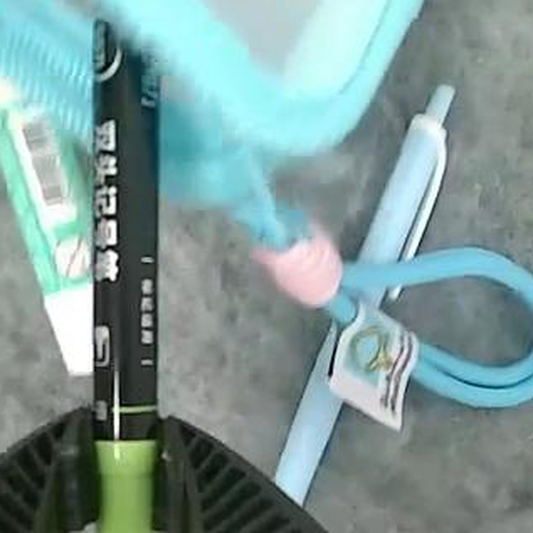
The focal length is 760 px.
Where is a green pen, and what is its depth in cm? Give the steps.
Location: (125, 74)
Edges: (94, 317), (155, 317)
Apparent span = 155 - 94 = 61 px
Real span ≈ 1.0 cm
Depth = focal length × real span / apparent span = 760 × 1.0 / 61 = 12.5 cm
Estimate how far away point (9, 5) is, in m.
0.14
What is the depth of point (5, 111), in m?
0.20
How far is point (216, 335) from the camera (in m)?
0.22
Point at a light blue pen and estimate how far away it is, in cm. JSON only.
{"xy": [409, 195], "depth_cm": 21.7}
